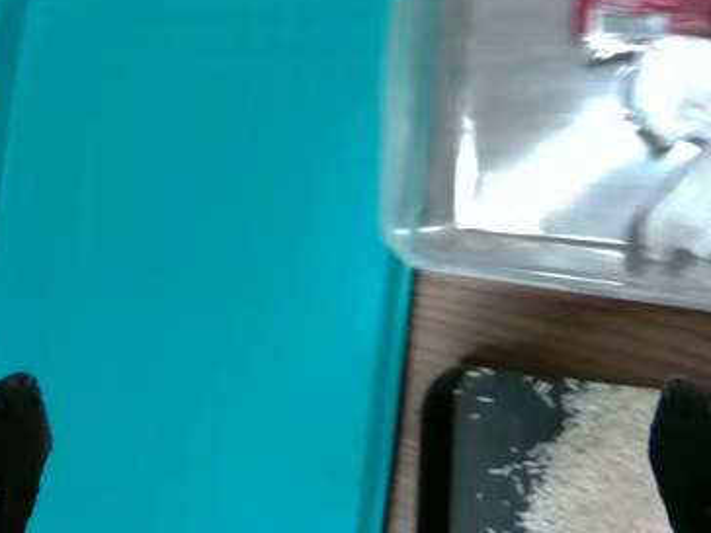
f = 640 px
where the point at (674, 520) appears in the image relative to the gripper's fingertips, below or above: below
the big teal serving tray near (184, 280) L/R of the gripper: left
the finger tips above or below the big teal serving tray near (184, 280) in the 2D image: below
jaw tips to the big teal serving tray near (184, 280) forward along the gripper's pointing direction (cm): 24.6
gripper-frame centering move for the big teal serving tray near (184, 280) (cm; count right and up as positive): [-9.8, -14.0]
